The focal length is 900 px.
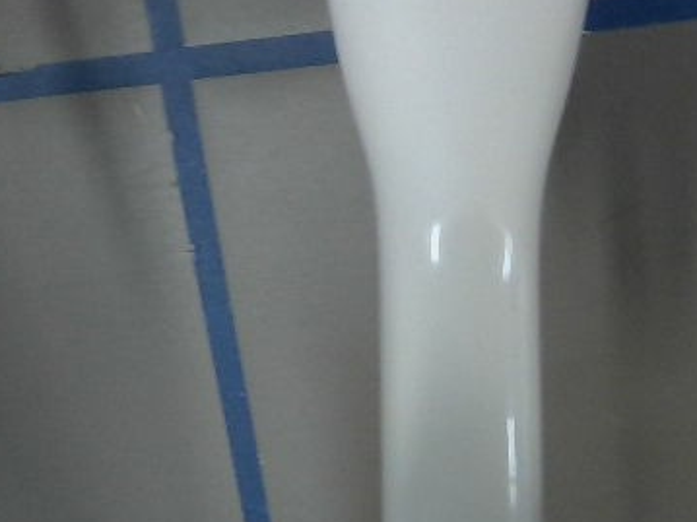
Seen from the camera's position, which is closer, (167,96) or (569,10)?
(569,10)

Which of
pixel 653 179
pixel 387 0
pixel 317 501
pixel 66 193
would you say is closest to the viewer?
pixel 387 0

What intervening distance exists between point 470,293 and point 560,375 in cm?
17.7

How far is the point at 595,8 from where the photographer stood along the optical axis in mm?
253

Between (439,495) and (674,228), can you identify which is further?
(674,228)

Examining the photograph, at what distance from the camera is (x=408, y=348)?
13.2 cm

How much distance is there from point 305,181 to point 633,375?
0.124 meters

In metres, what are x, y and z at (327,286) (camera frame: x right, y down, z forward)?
(-0.007, 0.008, 0.292)

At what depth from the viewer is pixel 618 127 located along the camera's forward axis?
10.40 inches

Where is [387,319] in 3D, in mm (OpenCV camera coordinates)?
(6, 9, 136)

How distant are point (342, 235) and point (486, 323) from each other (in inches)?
6.26

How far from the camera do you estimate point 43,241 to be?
29.6 cm

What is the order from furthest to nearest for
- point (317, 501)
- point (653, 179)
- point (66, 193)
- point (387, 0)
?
point (317, 501), point (66, 193), point (653, 179), point (387, 0)

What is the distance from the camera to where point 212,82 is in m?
0.272

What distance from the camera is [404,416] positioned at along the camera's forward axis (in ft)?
0.434

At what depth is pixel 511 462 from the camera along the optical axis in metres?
0.130

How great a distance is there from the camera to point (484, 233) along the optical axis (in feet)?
0.421

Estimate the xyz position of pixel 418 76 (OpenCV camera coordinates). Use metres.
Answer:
(0.010, -0.026, 0.126)

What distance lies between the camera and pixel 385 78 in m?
0.128

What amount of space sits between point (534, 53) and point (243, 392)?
8.18 inches

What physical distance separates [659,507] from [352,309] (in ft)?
0.424

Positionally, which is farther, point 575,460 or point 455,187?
point 575,460

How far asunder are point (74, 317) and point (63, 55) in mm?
87
